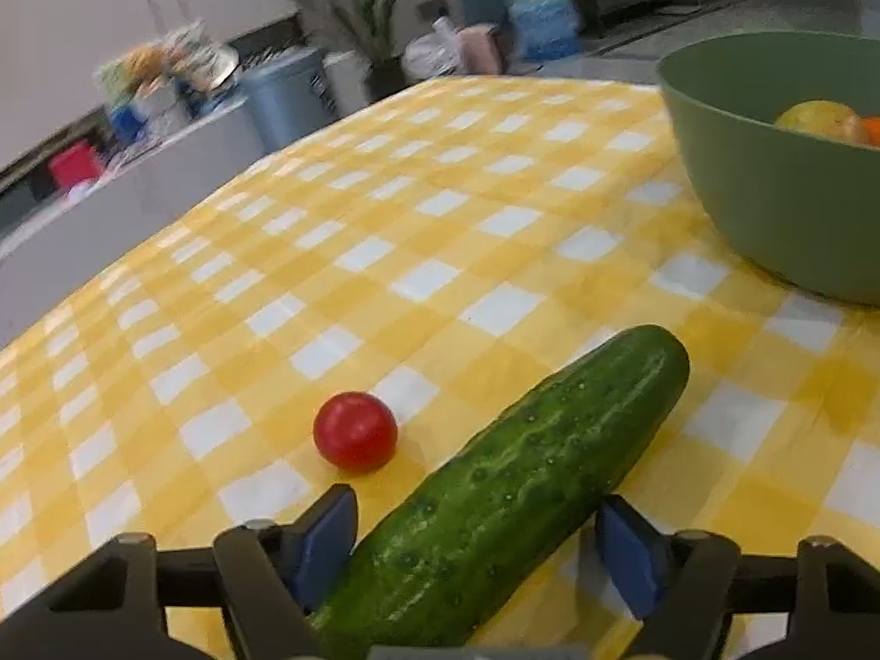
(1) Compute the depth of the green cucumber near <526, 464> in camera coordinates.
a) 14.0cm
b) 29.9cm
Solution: a) 14.0cm
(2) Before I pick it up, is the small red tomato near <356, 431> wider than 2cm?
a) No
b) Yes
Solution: b) Yes
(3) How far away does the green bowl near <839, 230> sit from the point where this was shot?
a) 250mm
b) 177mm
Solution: b) 177mm
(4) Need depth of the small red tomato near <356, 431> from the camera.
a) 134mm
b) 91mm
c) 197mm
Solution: c) 197mm
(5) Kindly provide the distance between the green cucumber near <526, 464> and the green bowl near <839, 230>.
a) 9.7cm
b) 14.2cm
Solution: b) 14.2cm
